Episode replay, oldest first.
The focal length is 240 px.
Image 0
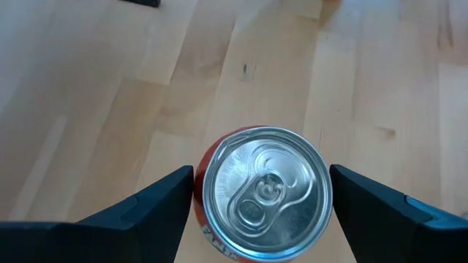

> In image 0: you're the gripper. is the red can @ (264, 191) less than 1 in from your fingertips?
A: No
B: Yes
B
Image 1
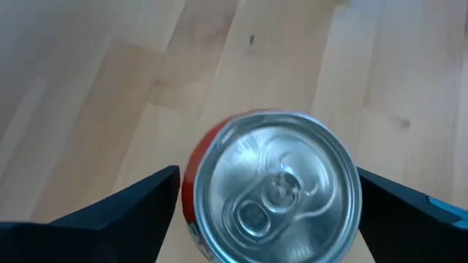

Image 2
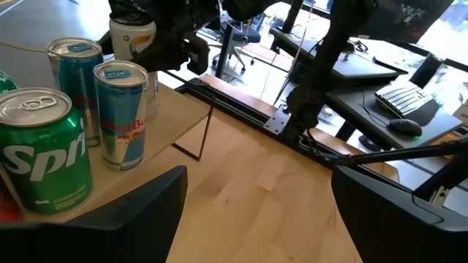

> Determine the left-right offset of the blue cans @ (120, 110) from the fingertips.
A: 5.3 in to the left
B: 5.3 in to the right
A
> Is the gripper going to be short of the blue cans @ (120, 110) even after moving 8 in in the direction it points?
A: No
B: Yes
A
